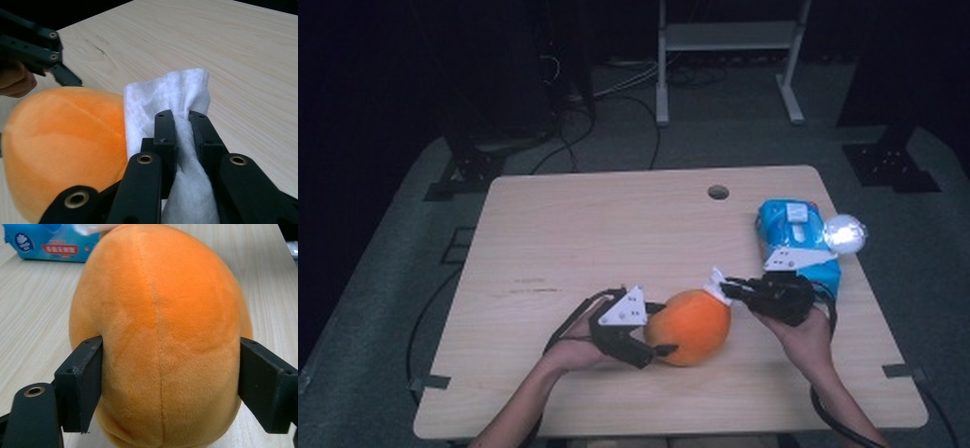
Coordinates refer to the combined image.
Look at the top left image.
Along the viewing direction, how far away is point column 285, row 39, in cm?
Somewhere near 33.1 centimetres.
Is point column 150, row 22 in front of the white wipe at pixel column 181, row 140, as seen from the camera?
Nope.
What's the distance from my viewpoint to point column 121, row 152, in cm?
Point column 121, row 152 sits about 10.5 centimetres away.
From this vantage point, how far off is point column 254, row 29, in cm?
About 36.9 centimetres from the camera.
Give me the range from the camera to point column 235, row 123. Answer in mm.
Looks like 231 millimetres.
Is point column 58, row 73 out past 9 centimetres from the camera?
Yep.
